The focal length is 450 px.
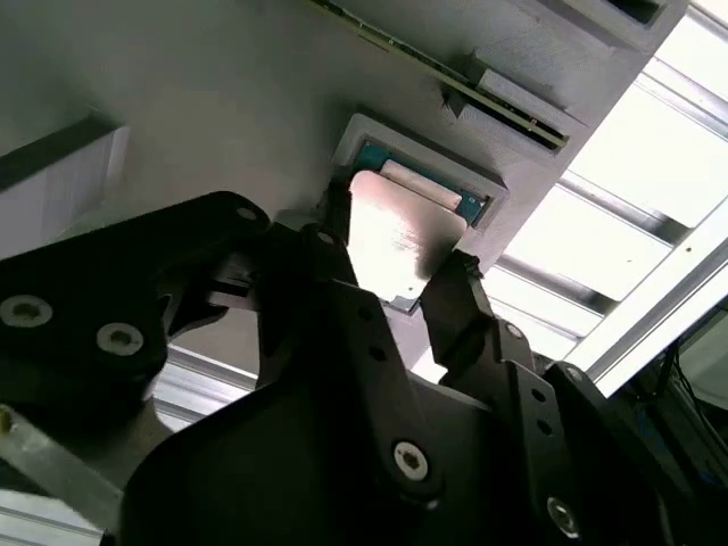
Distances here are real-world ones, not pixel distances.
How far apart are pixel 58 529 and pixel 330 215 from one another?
34.2 cm

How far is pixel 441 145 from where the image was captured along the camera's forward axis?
0.153m

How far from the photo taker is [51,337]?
0.200ft

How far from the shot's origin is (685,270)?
0.184 m

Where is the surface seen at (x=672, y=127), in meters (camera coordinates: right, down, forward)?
(0.107, -0.049, 0.153)

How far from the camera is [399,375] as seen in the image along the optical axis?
0.078 m

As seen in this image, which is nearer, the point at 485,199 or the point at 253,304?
the point at 253,304

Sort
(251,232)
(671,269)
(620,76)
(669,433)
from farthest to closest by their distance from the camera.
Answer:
(669,433)
(671,269)
(620,76)
(251,232)

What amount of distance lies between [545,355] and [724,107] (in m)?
0.119

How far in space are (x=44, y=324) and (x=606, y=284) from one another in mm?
195

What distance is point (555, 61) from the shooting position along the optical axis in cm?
13.7

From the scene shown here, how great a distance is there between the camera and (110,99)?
149 mm

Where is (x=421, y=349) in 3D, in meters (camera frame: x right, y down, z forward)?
(0.027, 0.035, 0.202)

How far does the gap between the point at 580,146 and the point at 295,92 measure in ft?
0.317

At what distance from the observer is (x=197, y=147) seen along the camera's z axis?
157 mm

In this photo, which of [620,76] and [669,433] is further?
[669,433]

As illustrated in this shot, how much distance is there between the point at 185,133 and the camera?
0.155 metres

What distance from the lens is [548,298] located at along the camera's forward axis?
0.639 ft

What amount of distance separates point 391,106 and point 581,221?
8.7cm

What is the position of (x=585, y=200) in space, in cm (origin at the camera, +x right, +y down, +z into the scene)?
(8.4, -2.6, 16.9)

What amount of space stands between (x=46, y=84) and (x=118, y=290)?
4.66 inches

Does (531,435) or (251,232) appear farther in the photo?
(251,232)

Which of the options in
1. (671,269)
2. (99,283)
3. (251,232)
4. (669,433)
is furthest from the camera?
(669,433)
